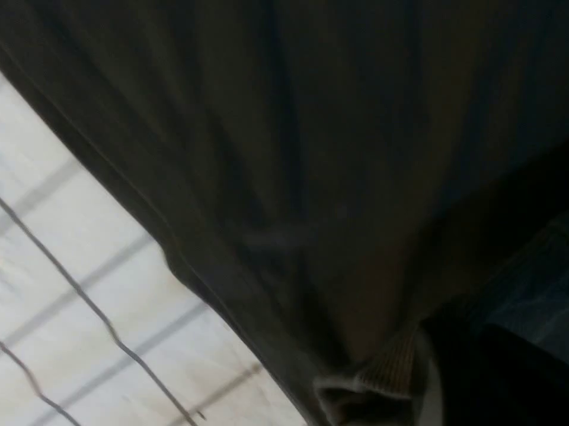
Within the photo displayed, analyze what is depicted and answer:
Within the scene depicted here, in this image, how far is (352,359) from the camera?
0.814ft

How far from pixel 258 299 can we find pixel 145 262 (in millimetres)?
53

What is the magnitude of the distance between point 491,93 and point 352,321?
0.11 m

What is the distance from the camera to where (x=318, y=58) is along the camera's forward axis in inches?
8.06

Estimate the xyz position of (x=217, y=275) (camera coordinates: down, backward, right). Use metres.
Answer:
(0.028, -0.234, -0.030)

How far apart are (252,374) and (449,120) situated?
0.476 feet

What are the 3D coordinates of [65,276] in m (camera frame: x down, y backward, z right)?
(0.028, -0.232, -0.096)

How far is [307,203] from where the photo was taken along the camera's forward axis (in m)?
0.23

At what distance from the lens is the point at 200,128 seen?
21.0 centimetres

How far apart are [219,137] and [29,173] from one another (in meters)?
0.08

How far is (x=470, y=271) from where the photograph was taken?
0.785 ft

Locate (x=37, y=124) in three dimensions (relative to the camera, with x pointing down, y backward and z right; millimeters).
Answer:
(-35, -208, -97)

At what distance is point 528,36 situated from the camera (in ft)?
0.69

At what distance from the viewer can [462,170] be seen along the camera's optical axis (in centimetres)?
22.5

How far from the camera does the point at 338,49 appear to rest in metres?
0.20

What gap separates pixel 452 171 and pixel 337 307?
0.08 m

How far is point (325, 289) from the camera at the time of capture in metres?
0.24

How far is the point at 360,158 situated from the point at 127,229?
0.337ft
